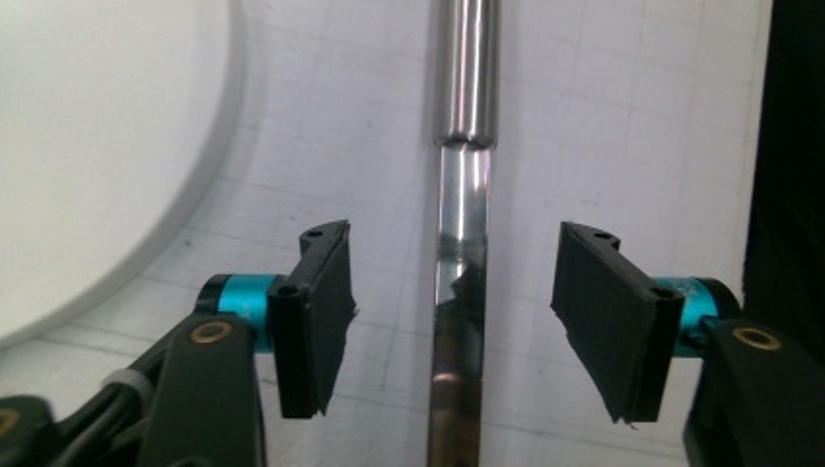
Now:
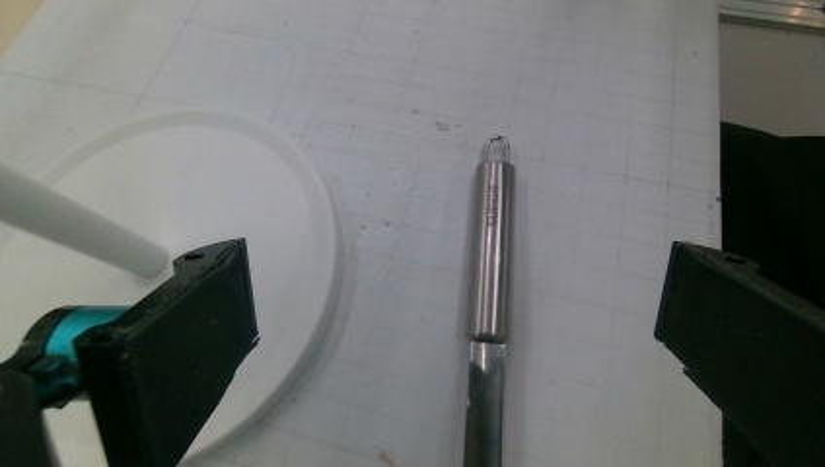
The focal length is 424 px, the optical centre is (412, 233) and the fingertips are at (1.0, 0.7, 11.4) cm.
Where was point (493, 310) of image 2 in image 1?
[472, 110]
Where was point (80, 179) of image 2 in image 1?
out of view
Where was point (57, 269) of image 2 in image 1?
out of view
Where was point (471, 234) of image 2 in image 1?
[439, 7]
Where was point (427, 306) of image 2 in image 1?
[375, 107]
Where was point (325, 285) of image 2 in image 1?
[217, 73]
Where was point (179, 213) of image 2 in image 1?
out of view
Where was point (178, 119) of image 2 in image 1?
out of view
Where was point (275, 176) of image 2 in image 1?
out of view
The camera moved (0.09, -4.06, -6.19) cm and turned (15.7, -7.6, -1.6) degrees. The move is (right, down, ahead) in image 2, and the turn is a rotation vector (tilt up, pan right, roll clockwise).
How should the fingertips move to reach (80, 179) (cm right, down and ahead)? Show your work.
Same point in image 1: out of view, so can't triangulate
Depth by eye ≈ 25.5 cm
Right of the camera ≈ -20.2 cm
Down from the camera ≈ -3.3 cm
From the fingertips = (right, down, depth) − fingertips = (-20.2, -3.3, 25.5) − (1.0, 0.7, 11.4) = (-21.2, -4.0, 14.1) cm
Between the fingers? no
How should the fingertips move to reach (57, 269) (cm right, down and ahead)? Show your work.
Same point in image 1: out of view, so can't triangulate
Depth by eye ≈ 23.2 cm
Right of the camera ≈ -19.7 cm
Down from the camera ≈ 2.0 cm
From the fingertips = (right, down, depth) − fingertips = (-19.7, 2.0, 23.2) − (1.0, 0.7, 11.4) = (-20.7, 1.3, 11.8) cm
Between the fingers? no
